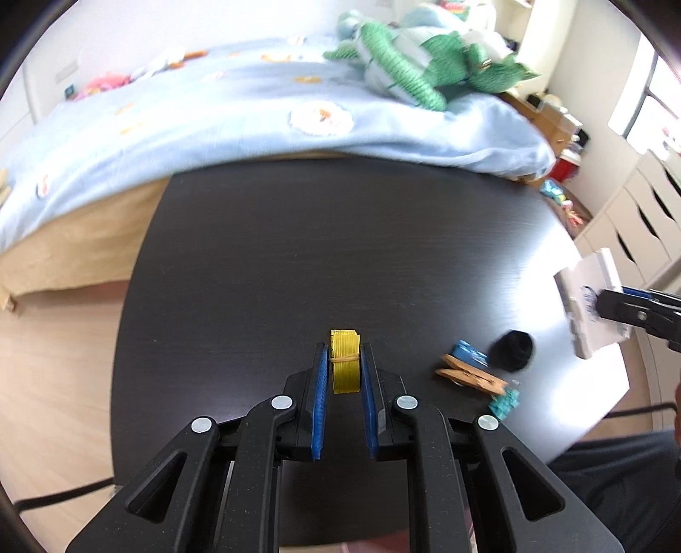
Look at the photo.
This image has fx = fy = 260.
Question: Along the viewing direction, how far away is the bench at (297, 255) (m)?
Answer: Roughly 0.226 metres.

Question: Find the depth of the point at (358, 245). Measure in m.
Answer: Around 0.238 metres.

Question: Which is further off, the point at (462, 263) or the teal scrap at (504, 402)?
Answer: It's the point at (462, 263).

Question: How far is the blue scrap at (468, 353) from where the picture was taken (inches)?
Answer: Its depth is about 7.2 inches.

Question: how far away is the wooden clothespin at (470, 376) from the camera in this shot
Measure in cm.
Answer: Its depth is about 17.0 centimetres.

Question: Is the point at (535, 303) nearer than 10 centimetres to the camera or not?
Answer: No.

